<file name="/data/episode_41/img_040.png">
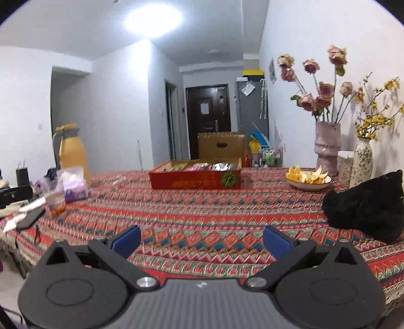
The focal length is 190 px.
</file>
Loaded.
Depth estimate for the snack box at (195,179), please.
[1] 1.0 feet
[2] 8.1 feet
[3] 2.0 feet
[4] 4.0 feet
3
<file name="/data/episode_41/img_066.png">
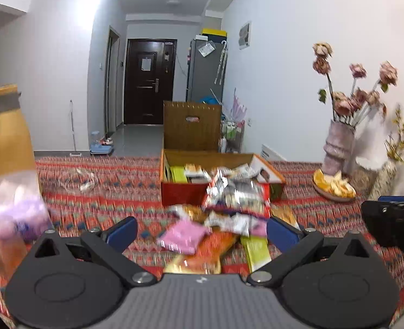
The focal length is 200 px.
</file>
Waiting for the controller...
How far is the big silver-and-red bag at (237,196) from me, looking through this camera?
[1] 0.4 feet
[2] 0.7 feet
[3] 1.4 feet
3
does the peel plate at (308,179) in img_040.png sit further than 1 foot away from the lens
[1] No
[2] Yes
2
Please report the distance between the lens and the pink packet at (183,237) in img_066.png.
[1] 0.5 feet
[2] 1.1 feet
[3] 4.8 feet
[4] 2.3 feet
2
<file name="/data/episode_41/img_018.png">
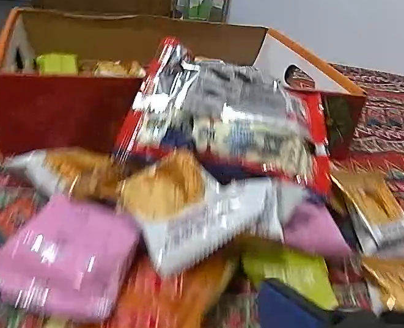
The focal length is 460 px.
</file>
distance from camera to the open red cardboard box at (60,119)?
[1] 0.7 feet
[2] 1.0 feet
2
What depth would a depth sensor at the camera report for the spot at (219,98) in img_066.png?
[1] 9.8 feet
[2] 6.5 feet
1
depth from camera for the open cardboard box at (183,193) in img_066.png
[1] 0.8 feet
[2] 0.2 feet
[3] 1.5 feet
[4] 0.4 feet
3
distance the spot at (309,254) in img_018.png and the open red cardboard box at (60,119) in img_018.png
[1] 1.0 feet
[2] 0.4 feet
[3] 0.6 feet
3
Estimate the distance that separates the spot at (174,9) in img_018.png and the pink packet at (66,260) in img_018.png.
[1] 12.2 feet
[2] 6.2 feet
2
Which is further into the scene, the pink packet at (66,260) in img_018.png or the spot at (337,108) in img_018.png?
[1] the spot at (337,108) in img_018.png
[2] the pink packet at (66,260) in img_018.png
1
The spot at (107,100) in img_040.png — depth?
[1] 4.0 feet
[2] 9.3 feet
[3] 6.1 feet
2
